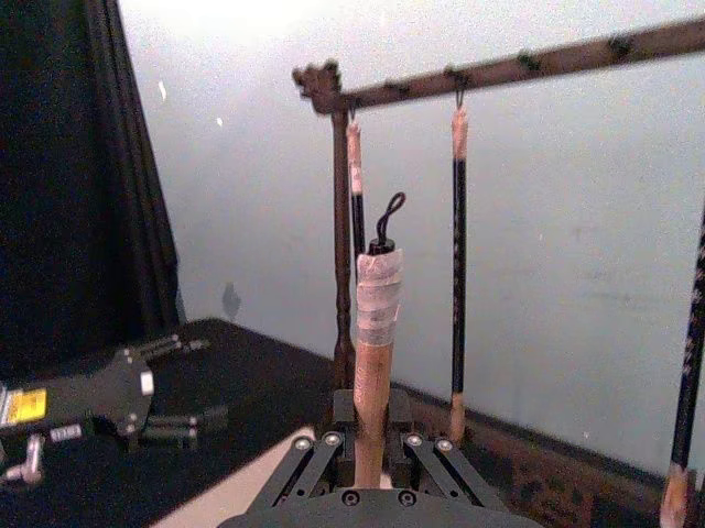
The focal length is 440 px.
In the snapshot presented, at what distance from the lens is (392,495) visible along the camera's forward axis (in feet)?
0.321

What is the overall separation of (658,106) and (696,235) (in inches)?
4.14

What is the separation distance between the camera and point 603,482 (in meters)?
0.247

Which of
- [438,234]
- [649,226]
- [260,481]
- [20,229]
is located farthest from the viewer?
[20,229]

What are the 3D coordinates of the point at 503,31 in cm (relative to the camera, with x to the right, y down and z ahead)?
(14.1, -21.4, 39.4)

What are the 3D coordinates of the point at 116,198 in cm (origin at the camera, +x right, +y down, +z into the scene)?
(-47.4, -13.4, 87.4)

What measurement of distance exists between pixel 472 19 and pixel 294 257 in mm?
395

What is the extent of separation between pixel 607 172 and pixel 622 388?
0.647ft

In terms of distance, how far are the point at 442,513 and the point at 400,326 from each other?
1.520 feet

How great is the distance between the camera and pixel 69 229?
2.730ft

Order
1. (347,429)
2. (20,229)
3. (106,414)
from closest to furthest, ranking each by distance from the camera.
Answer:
(347,429), (106,414), (20,229)

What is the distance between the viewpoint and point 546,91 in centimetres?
38.1

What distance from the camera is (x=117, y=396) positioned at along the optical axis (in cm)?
31.9

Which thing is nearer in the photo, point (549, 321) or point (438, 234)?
point (549, 321)

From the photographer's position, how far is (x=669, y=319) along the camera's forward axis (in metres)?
0.357

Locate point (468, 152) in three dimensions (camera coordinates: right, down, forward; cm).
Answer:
(12.1, -11.5, 44.3)

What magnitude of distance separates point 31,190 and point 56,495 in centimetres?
59.3

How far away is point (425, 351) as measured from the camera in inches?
21.09

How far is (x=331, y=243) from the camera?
1.985 feet

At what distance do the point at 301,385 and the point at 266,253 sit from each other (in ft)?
0.776

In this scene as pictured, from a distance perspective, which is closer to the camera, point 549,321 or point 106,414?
point 106,414

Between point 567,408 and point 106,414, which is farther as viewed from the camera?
point 567,408

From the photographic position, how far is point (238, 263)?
0.774 metres
